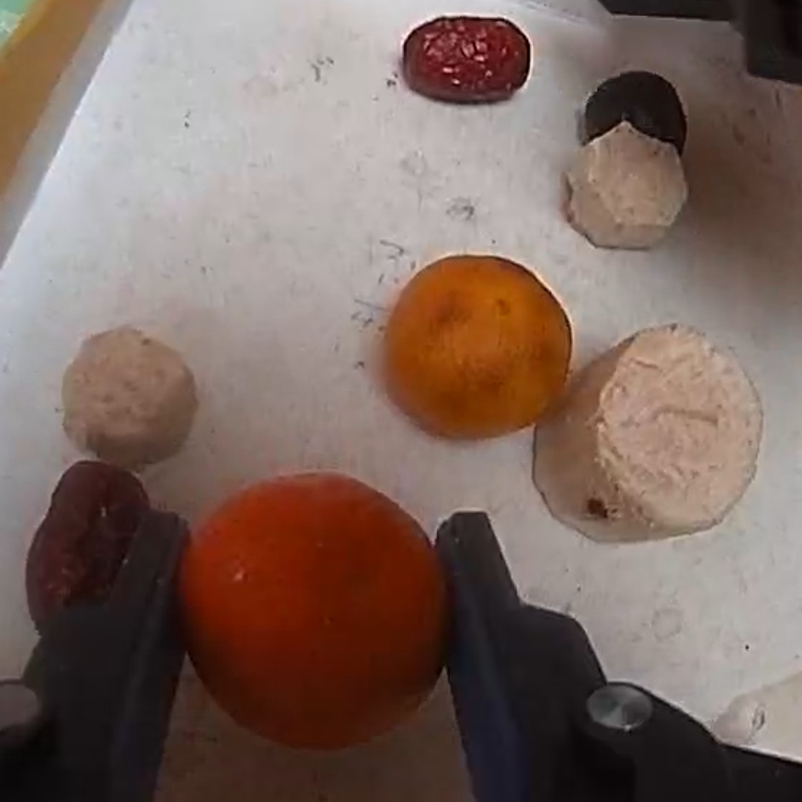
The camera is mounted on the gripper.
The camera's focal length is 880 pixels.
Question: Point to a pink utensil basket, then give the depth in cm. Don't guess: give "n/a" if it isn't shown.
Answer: n/a

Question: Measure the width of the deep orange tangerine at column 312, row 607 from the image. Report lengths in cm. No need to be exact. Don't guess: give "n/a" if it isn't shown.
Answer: 3 centimeters

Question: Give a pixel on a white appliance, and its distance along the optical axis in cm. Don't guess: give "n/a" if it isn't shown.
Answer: n/a

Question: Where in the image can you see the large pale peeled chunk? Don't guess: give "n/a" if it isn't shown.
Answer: column 653, row 436

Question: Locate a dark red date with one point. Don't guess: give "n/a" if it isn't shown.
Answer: column 83, row 543

